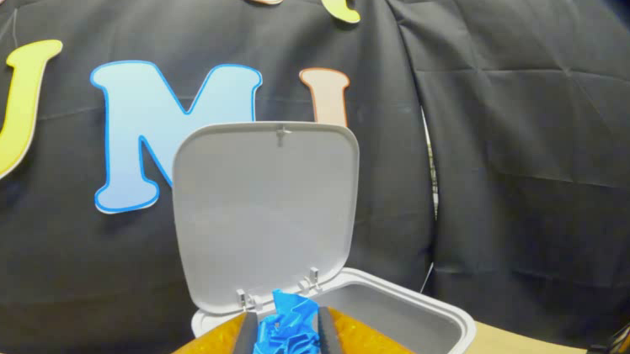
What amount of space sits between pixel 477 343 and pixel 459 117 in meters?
0.647

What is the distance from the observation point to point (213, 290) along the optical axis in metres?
0.234

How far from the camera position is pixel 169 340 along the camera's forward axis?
17.17 inches

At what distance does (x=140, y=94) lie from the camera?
41.5 centimetres

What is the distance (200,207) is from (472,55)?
838 millimetres

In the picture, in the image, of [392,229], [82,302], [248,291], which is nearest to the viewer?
[248,291]

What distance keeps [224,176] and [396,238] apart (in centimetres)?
61.8

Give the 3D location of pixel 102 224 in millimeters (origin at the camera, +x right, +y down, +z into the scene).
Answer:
(-387, 92, 373)

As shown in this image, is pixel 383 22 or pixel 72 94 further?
pixel 383 22

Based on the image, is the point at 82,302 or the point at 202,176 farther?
the point at 82,302

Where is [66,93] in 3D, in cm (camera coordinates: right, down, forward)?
(-45.2, -19.5, 31.7)

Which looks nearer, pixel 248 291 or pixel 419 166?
pixel 248 291

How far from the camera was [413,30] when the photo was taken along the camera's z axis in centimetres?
73.0

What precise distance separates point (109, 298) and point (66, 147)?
1.149 feet

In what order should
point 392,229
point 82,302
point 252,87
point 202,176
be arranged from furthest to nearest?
point 392,229
point 252,87
point 82,302
point 202,176

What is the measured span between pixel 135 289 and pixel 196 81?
0.508 m

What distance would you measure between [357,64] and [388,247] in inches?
23.80

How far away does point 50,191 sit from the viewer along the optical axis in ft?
1.004

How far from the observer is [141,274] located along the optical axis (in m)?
0.417

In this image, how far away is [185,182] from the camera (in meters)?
0.205

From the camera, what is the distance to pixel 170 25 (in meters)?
0.443

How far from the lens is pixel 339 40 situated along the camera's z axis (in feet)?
2.363

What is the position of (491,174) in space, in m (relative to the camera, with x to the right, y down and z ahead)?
(0.497, -0.019, 0.638)
